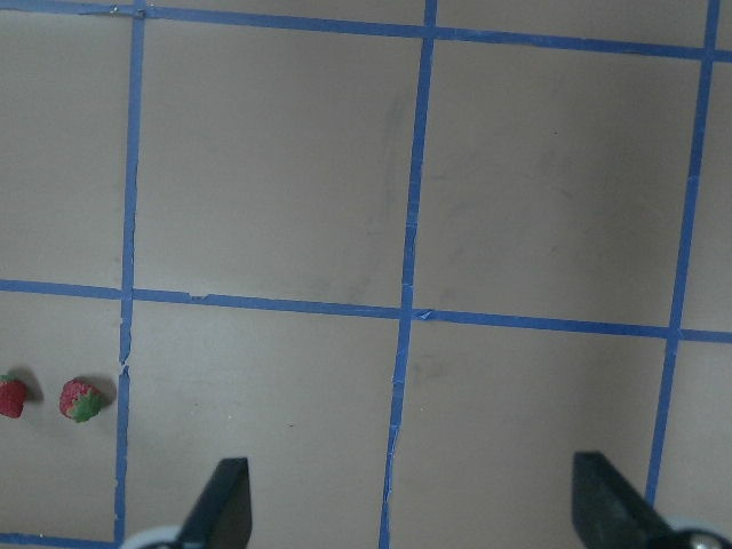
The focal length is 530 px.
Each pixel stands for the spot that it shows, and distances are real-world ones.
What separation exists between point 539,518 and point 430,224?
28.7 centimetres

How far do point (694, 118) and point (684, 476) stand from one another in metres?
0.32

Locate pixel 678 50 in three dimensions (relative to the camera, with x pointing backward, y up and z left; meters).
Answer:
(-0.440, 0.187, -0.259)

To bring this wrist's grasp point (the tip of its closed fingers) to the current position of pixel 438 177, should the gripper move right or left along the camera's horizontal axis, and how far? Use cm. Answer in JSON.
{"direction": "right", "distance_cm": 4.8}

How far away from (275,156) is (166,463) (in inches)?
11.48

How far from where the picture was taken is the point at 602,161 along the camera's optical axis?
450 millimetres

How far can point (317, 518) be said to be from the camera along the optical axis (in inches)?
19.12

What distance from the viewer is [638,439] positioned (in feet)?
1.57

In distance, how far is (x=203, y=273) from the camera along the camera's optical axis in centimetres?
46.0

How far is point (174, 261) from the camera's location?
459 millimetres

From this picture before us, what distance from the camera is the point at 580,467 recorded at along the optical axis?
0.460ft

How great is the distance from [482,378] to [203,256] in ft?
0.87

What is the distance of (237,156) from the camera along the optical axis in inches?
17.67

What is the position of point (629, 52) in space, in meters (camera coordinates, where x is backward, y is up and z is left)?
(-0.440, 0.186, -0.218)

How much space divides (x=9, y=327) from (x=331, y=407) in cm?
29.1

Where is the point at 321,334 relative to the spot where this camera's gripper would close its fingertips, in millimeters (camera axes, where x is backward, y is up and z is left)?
(-306, 7, 52)

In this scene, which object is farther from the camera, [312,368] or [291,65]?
[312,368]

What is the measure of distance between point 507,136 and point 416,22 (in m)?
0.12

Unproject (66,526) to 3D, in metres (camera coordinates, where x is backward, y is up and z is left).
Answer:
(-0.486, -0.231, 0.276)

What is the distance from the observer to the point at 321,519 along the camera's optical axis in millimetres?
486

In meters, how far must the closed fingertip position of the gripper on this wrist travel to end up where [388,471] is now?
0.34

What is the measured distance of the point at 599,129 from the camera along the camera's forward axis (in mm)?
447

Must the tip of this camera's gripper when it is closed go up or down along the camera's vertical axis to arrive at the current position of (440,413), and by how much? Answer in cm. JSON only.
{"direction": "down", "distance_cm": 6.5}
